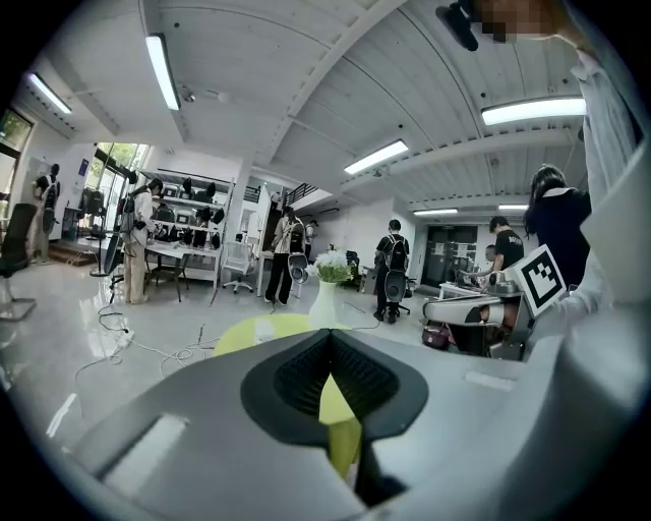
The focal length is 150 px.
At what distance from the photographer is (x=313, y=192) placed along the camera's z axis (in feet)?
16.71

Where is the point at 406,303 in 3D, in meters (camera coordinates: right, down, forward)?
(1.901, 1.119, 3.415)

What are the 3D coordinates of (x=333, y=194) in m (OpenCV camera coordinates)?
(0.147, -1.796, 4.196)

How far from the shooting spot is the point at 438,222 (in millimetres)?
4396

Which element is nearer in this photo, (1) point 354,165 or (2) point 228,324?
(2) point 228,324

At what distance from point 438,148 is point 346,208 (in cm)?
371.6

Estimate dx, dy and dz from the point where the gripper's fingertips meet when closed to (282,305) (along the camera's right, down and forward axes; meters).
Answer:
(-0.721, 0.698, 2.176)

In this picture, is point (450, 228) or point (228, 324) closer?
point (228, 324)

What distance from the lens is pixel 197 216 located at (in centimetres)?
221.3

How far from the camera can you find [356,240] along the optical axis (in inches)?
191.48

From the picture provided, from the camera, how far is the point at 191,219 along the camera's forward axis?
6.793 feet

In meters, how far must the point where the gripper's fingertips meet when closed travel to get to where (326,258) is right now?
0.36

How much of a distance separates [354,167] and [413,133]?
1065 millimetres

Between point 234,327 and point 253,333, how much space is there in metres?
0.07

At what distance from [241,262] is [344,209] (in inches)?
160.52

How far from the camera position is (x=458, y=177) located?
92.33 inches

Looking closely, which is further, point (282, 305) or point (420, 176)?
point (420, 176)

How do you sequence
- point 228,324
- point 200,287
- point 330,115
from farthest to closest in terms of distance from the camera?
1. point 200,287
2. point 330,115
3. point 228,324

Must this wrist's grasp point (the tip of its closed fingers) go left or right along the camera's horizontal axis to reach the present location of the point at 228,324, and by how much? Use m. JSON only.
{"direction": "left", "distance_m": 1.091}

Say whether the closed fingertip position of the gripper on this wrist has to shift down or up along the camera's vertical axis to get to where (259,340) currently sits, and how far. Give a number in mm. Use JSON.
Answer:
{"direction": "down", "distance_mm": 151}

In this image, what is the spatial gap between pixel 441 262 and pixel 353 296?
3.57 metres

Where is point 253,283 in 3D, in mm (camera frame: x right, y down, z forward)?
(-1540, 534, 2988)

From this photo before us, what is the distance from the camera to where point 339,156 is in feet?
8.93

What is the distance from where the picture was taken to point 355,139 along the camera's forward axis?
7.090 feet

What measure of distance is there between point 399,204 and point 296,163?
302.6 centimetres

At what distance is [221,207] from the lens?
222.2 centimetres

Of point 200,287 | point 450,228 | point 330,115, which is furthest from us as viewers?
point 450,228
